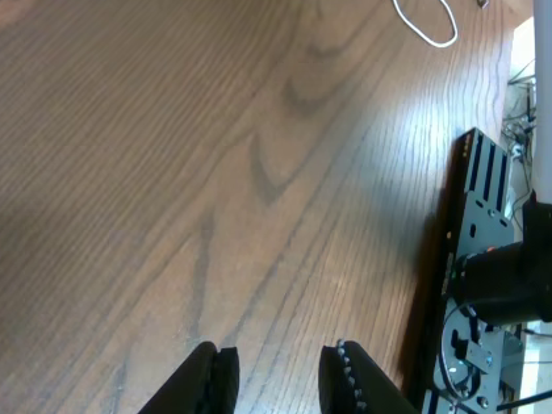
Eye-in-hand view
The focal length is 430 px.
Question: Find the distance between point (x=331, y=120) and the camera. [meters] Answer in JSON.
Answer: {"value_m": 0.406}

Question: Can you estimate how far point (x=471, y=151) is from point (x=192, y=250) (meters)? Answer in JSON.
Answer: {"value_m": 0.328}

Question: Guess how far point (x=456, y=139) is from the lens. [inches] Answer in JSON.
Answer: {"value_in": 19.3}

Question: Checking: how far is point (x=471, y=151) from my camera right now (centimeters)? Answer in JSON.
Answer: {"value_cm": 46.0}

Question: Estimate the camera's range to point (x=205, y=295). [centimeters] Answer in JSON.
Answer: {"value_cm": 28.9}

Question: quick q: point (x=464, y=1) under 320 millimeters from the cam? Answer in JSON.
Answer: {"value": false}

